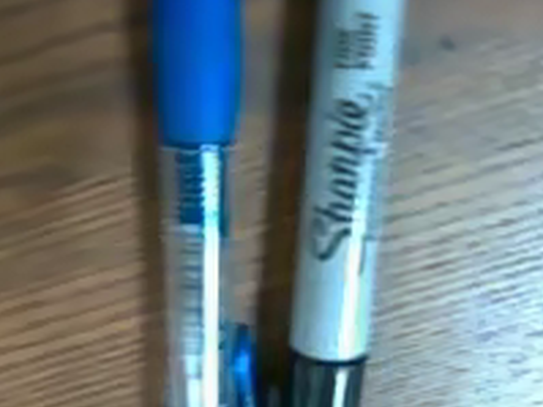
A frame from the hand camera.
If I'm looking through this camera, how far away is the grey black-capped marker at (342,127)? A rough figure will do. Answer in a sentence. Seen from the camera, the grey black-capped marker at (342,127) lies at a depth of 135 millimetres.
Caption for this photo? Blue pen beside a Sharpie marker
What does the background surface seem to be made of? It seems to be made of wood.
What's the camera-distance offset of the surface at (541,383) beyond the surface at (175,198)? A rough figure will do. Answer in a sentence. Compared with the surface at (175,198), the surface at (541,383) is farther from the lens by 28 millimetres.
closer to camera: the surface at (457,288) or the surface at (206,170)? Answer in a sentence. Of the surface at (457,288) and the surface at (206,170), the camera is closer to the surface at (206,170).
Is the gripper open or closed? No gripper is visible in the photo, so it can't be told.
From the camera's point of view, is the blue plastic pen at (195,184) more than 95 millimetres away? (Y/N) Y
